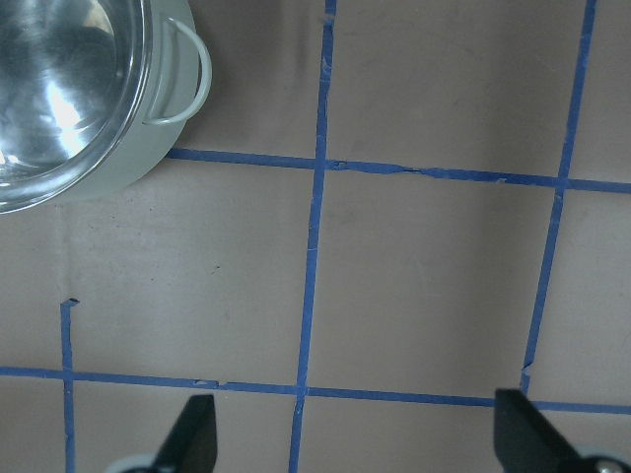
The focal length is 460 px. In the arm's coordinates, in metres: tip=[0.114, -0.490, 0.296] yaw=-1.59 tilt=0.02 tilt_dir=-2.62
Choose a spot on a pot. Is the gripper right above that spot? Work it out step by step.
Pot: at (100, 91)
Spot straight below the gripper: (326, 255)
Offset right in the picture ≈ -0.187 m
Offset up in the picture ≈ 0.153 m
Picture right, in the arm's axes = (cos(yaw), sin(yaw)) = (cos(-1.59), sin(-1.59)) = (-0.019, -1.000)
Picture up, in the arm's axes = (-sin(yaw), cos(yaw)) = (1.000, -0.019)
Move = offset right · picture right + offset up · picture up = -0.187 · (-0.019, -1.000) + 0.153 · (1.000, -0.019) = (0.157, 0.184) m
New position = tip + move = (0.114, -0.490) + (0.157, 0.184) = (0.271, -0.306) m
Length of the move = √(0.157² + 0.184²) = 0.242 m
Lined up (within 0.02 m)? 0.242 ≥ 0.02, so no
